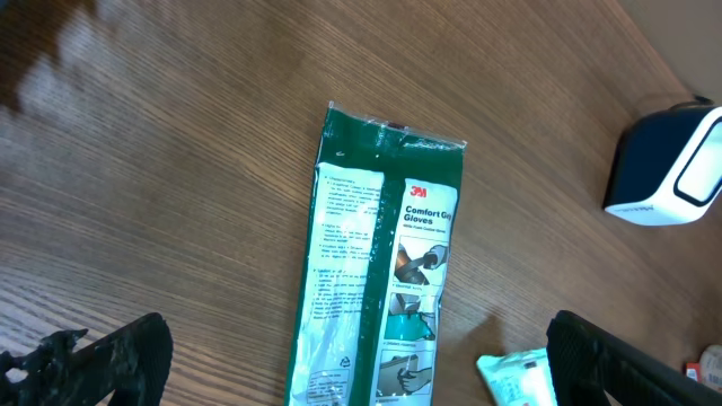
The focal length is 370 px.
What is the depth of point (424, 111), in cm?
31.7
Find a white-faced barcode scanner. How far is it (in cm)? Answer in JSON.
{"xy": [666, 179], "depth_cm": 35.5}
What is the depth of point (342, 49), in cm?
28.6
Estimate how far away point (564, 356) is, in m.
0.083
